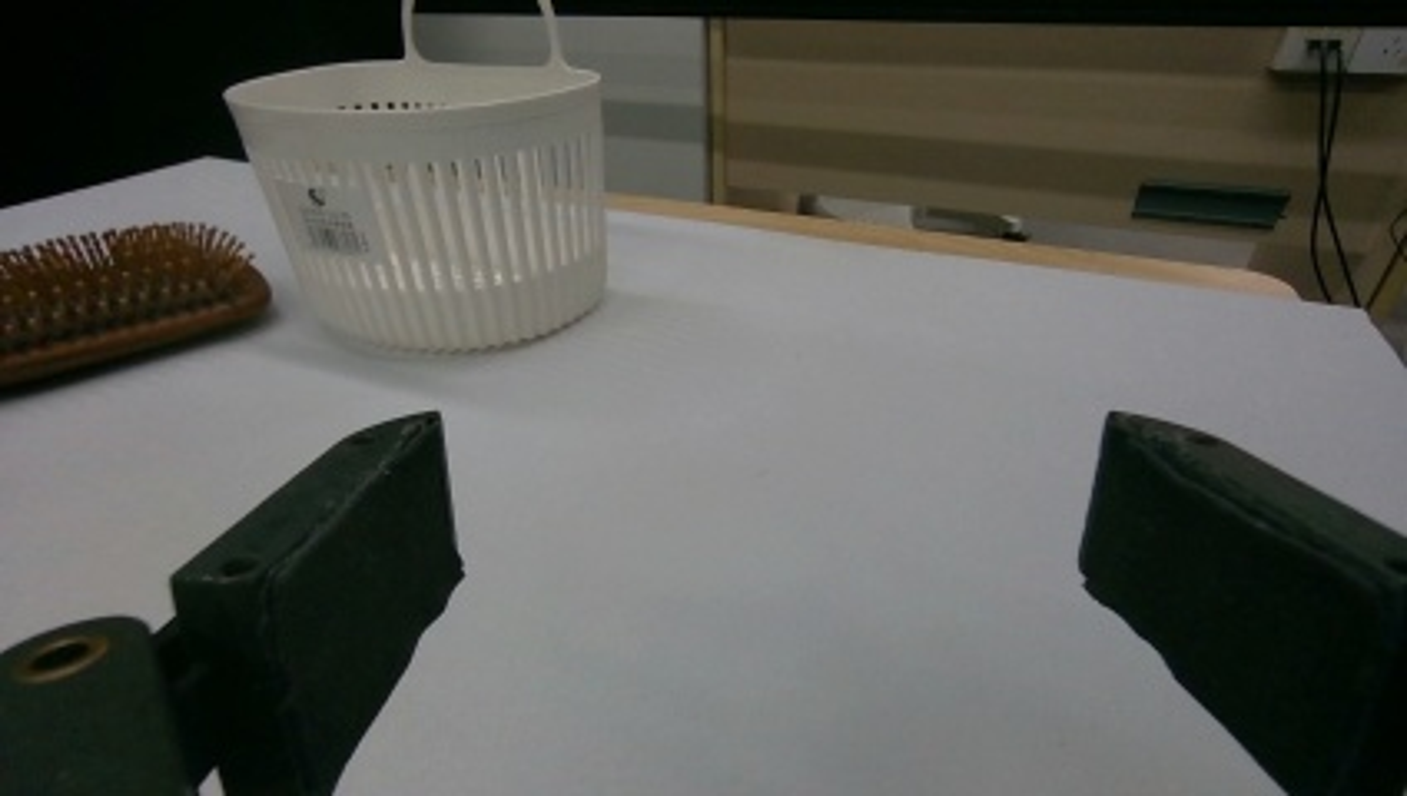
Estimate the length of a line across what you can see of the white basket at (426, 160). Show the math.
Physical size ≈ 14.1 cm
Edge pixels: (283, 243), (597, 118)
Apparent size = sqrt((597 - 283)^2 + (243 - 118)^2) = 338 px
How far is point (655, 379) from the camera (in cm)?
28.8
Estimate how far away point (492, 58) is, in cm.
155.7
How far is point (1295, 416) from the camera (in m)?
0.257
